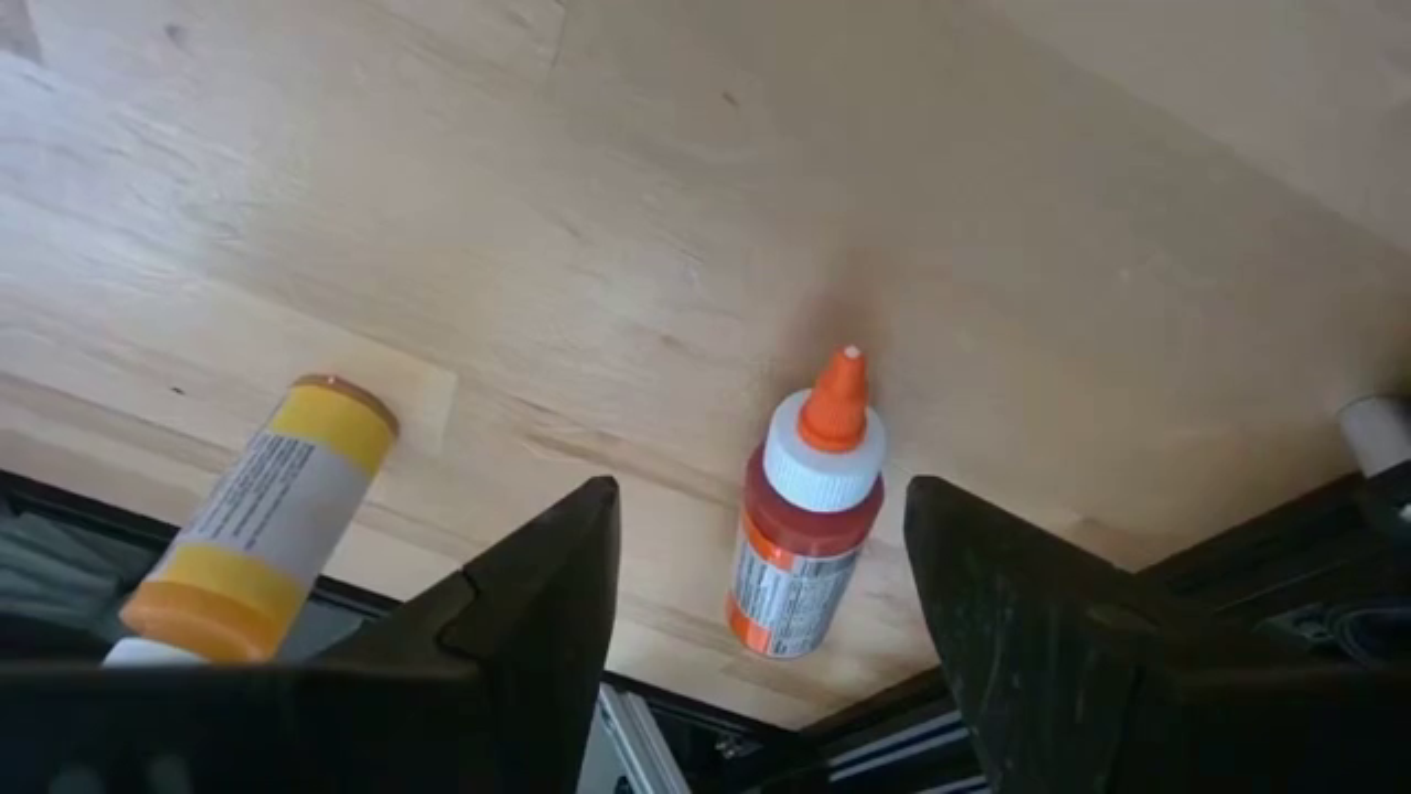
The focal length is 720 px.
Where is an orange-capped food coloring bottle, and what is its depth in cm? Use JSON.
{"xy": [816, 462], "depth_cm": 15.5}
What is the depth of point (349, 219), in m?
0.163
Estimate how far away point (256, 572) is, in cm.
17.8
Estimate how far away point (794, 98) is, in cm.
12.4
